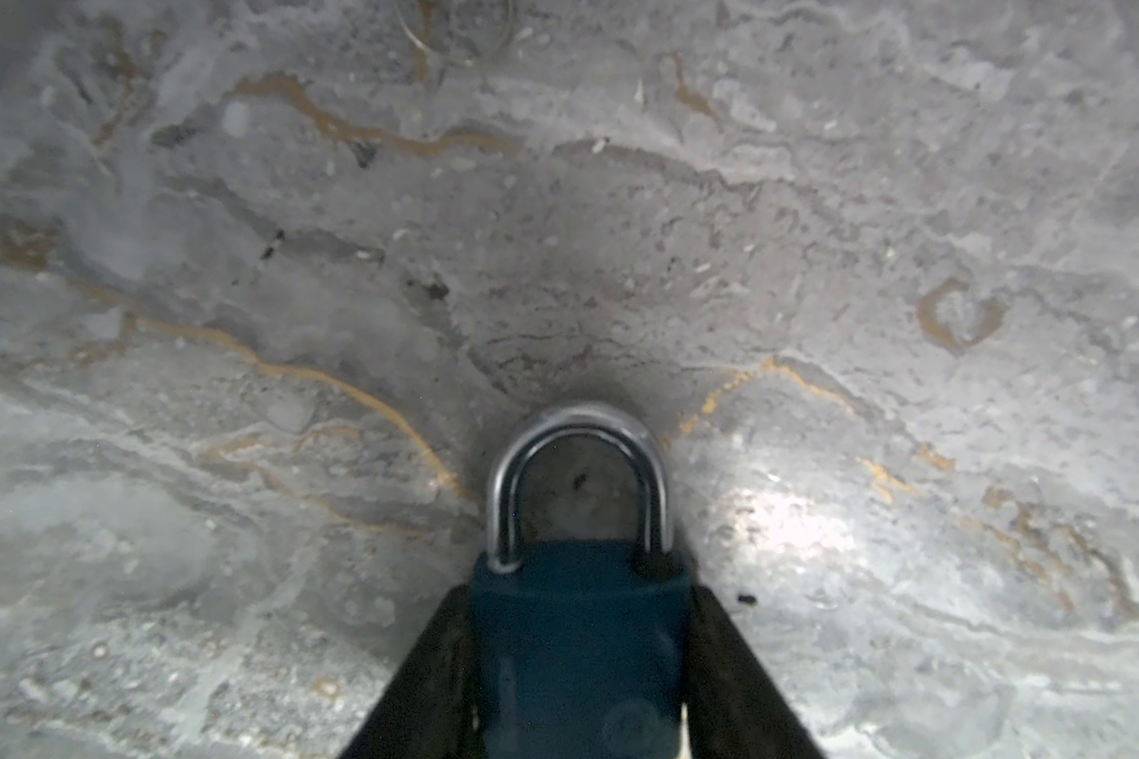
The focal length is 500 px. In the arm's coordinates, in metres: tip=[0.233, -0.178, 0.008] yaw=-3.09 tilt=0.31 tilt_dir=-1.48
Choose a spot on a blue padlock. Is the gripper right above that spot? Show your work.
Blue padlock: pixel (576, 660)
Going straight down, the gripper lands at: (579, 624)
Error right in the picture ≈ 0.000 m
Error up in the picture ≈ 0.003 m
Picture right, in the arm's axes = (cos(yaw), sin(yaw)) = (cos(-3.09), sin(-3.09)) = (-0.999, -0.052)
Picture up, in the arm's axes = (-sin(yaw), cos(yaw)) = (0.052, -0.999)
Move = error right · picture right + error up · picture up = 0.000 · (-0.999, -0.052) + 0.003 · (0.052, -0.999) = (0.000, -0.003) m
Target = tip + move = (0.233, -0.178) + (0.000, -0.003) = (0.233, -0.181) m
Distance to move = √(0.000² + (-0.003)²) = 0.003 m
Lined up (within 0.02 m)? 0.003 < 0.02, so yes
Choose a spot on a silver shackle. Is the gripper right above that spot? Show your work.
Silver shackle: pixel (576, 460)
Going straight down, the gripper lands at: (579, 624)
Error right in the picture ≈ 0.000 m
Error up in the picture ≈ 0.030 m
Picture right, in the arm's axes = (cos(yaw), sin(yaw)) = (cos(-3.09), sin(-3.09)) = (-0.999, -0.052)
Picture up, in the arm's axes = (-sin(yaw), cos(yaw)) = (0.052, -0.999)
Move = error right · picture right + error up · picture up = 0.000 · (-0.999, -0.052) + 0.030 · (0.052, -0.999) = (0.002, -0.030) m
Target = tip + move = (0.233, -0.178) + (0.002, -0.030) = (0.235, -0.208) m
Distance to move = √(0.002² + (-0.030)²) = 0.030 m
Lined up (within 0.02 m)? 0.030 ≥ 0.02, so no
